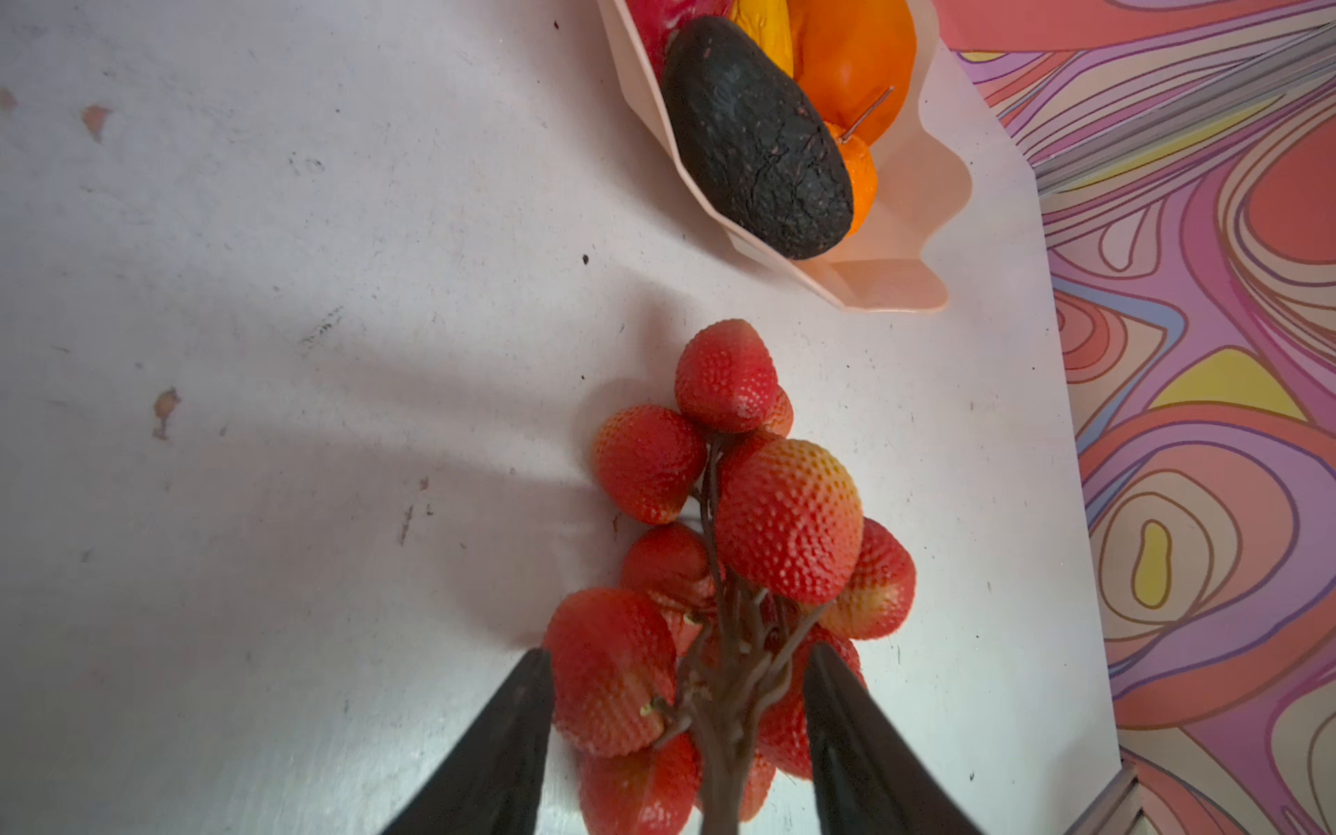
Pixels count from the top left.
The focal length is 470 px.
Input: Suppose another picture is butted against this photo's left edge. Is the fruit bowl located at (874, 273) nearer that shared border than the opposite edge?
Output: no
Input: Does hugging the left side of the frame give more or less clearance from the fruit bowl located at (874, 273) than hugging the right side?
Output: more
